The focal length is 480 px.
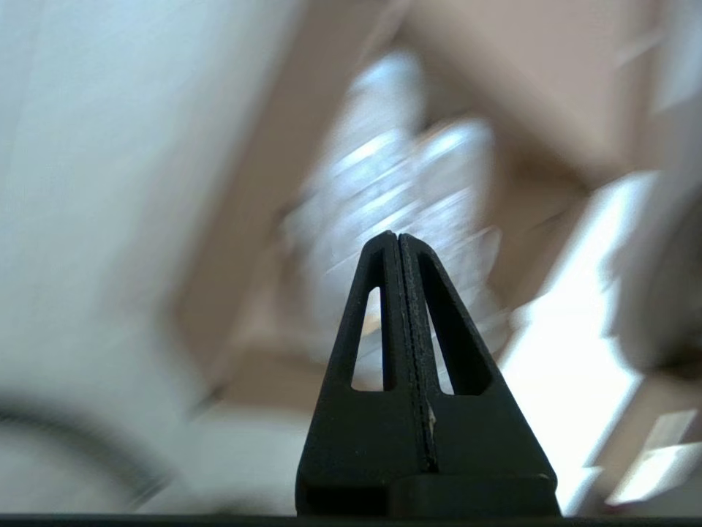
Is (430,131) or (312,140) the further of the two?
(430,131)

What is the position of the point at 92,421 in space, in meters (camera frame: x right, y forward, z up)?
(-0.230, 0.419, -0.140)

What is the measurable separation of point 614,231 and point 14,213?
0.797 m

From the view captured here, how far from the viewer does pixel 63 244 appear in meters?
0.351

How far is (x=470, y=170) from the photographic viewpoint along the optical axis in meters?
0.445

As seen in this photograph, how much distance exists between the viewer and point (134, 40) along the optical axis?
0.321m

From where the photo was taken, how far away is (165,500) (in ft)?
1.637

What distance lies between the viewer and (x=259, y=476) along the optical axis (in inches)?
22.13

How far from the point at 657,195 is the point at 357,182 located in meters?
0.653

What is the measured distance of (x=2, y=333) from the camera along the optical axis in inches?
13.92

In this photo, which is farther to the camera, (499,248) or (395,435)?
(499,248)

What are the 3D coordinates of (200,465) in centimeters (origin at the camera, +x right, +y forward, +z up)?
(-16.2, 50.8, -21.7)

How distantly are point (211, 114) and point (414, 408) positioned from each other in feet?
1.115

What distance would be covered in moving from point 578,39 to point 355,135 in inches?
8.51

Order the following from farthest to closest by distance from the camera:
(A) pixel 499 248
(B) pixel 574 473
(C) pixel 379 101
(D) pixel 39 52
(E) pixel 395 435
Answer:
(B) pixel 574 473 → (A) pixel 499 248 → (C) pixel 379 101 → (D) pixel 39 52 → (E) pixel 395 435

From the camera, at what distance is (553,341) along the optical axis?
0.815 meters

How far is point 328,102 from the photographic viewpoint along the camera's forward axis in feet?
1.035
